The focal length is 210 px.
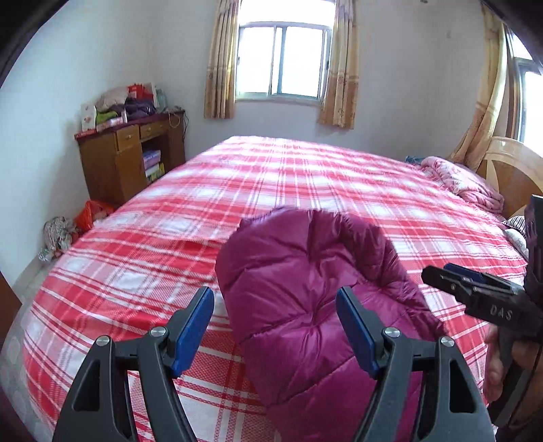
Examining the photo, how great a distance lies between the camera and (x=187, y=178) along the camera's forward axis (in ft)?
2.075

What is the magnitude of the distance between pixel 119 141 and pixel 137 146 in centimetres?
22.4

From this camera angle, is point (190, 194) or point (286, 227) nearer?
point (286, 227)

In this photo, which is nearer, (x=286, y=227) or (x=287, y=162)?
(x=286, y=227)

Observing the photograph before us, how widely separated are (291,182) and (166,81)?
241.8 centimetres

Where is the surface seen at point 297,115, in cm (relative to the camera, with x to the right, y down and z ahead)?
(25.2, -126.9, 197.8)

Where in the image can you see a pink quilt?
(465, 180)

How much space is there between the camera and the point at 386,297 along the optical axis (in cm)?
20.7

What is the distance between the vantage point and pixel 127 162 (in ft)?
4.328

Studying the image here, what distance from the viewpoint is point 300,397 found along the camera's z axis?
0.416ft

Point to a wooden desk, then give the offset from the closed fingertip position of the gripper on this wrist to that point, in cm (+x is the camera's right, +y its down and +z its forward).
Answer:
(129, 159), offset (-117.5, -64.4, 119.7)

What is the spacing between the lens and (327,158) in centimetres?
100.7

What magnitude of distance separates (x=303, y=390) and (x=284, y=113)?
2333mm

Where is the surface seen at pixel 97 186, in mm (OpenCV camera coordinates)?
(-1558, -422, 1329)

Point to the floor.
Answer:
[35, 284]

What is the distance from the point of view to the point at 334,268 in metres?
0.221

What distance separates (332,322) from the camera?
17.2 cm

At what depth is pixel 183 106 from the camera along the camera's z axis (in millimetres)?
1962

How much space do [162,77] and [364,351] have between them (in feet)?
9.603

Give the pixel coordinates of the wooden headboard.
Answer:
(516, 169)

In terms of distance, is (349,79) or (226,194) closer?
(226,194)
